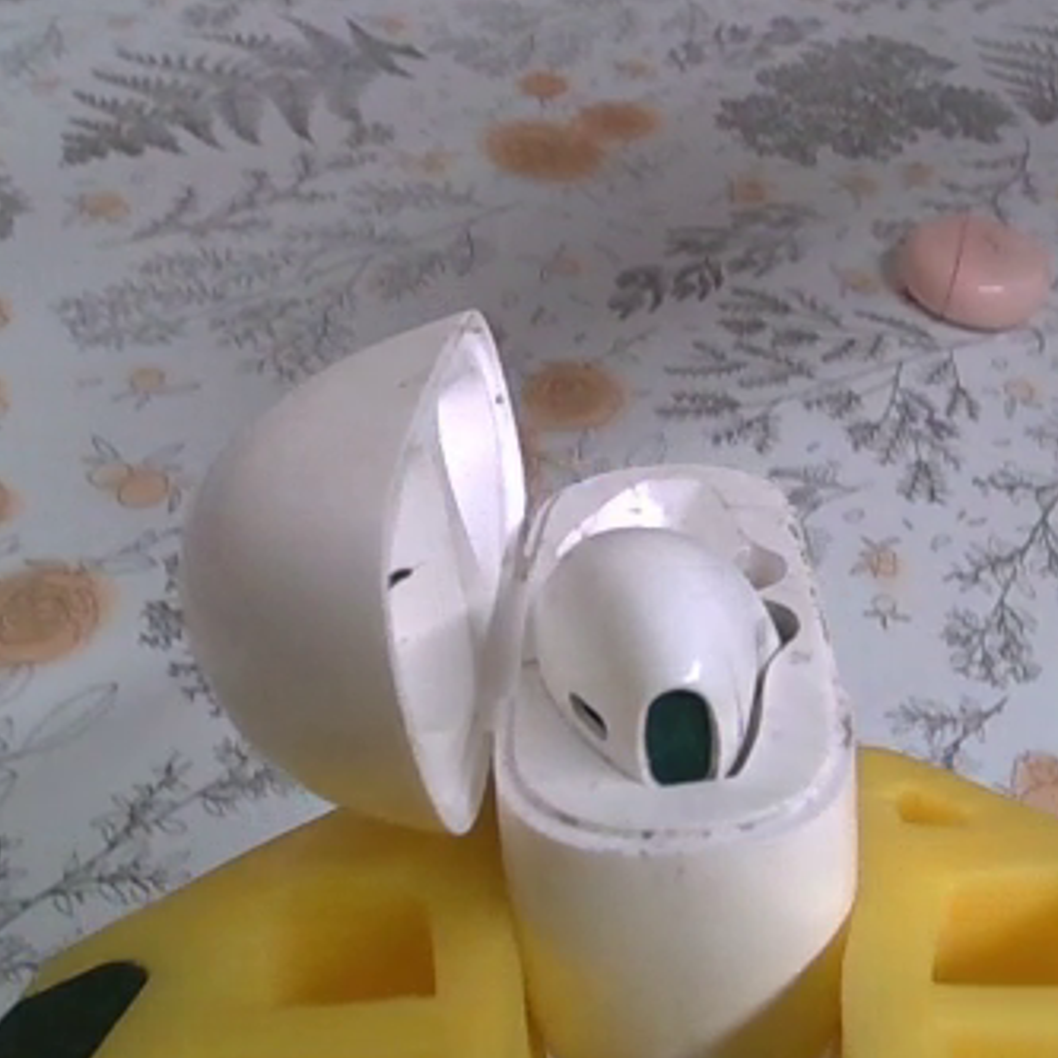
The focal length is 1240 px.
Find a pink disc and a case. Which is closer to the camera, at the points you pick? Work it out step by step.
Pink disc: pixel (967, 268), depth ≈ 40.1 cm
Case: pixel (665, 875), depth ≈ 6.0 cm
Depths: 6.0 < 40.1
Answer: case
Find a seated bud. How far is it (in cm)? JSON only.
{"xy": [643, 652], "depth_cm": 6.5}
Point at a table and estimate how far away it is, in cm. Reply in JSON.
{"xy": [112, 77], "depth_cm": 46.3}
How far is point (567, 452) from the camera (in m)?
0.33
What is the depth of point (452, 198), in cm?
42.7
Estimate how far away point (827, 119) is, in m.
0.52
